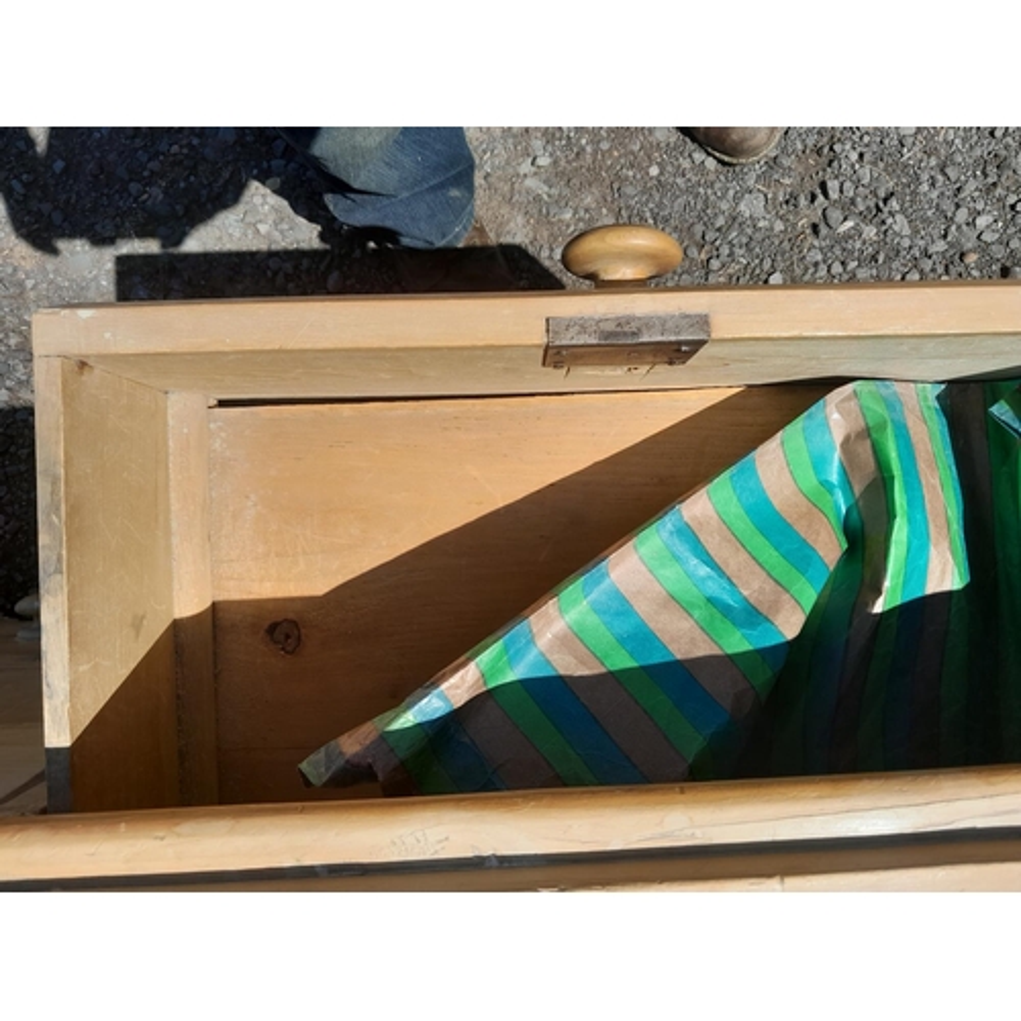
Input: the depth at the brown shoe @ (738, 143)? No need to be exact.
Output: 143 cm.
